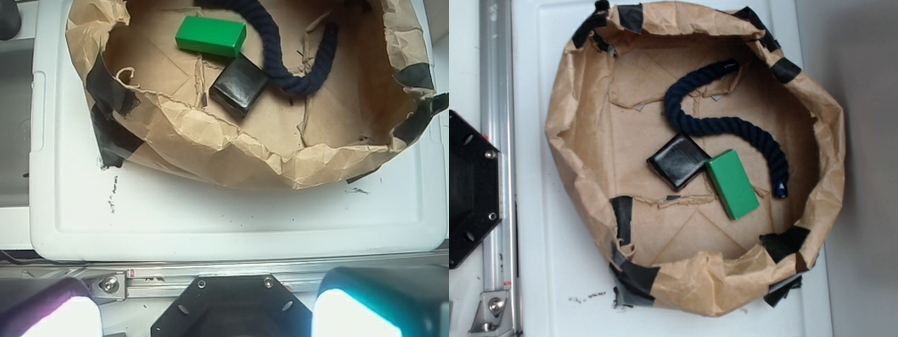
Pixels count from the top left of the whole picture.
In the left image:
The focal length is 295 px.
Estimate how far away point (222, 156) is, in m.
0.178
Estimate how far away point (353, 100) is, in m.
0.286
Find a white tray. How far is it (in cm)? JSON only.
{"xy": [238, 215], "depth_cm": 28.4}
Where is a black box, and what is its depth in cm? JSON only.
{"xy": [240, 88], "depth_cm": 27.0}
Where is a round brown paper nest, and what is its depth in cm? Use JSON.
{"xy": [220, 156], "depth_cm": 17.9}
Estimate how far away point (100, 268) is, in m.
0.290
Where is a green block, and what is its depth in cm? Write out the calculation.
Position in the image: (209, 36)
Edge pixels: (207, 54), (213, 19)
Size in the image = sqrt((213 - 207)^2 + (54 - 19)^2) = 36 px
Physical size ≈ 3.3 cm
Distance from the camera = focal length * physical size / size in the image = 295 * 3.3 / 36 = 27.0 cm
